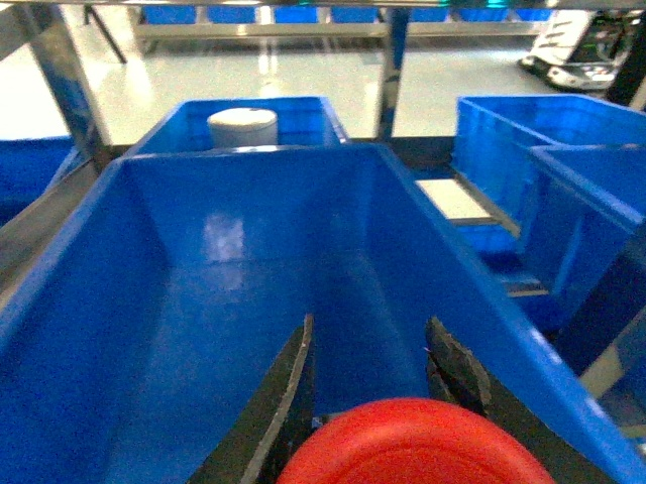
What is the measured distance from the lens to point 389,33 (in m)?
0.818

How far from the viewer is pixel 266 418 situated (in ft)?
0.223

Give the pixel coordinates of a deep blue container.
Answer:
(241,153)

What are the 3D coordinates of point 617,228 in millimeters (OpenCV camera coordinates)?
(303, -25, 431)

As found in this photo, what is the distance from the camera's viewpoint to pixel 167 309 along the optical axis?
1.776ft

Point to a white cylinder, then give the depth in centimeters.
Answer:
(241,126), 82.7 centimeters

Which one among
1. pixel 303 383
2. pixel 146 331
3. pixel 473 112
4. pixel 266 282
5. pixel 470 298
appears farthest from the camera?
pixel 473 112

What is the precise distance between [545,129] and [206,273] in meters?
0.901

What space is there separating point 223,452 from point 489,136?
0.886 meters

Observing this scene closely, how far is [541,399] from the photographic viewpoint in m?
0.244

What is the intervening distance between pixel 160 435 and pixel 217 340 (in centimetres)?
12.7

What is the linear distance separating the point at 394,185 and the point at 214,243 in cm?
27.8

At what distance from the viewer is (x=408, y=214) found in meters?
0.446

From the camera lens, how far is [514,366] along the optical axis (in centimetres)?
26.8

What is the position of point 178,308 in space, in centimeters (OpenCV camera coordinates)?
(-20.3, 7.5, 54.3)

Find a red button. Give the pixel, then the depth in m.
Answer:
(414,443), 0.062 m

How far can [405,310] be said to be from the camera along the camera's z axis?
47.8 centimetres

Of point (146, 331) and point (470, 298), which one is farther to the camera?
point (146, 331)

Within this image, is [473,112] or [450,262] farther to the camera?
[473,112]

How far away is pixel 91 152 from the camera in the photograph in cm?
88.8
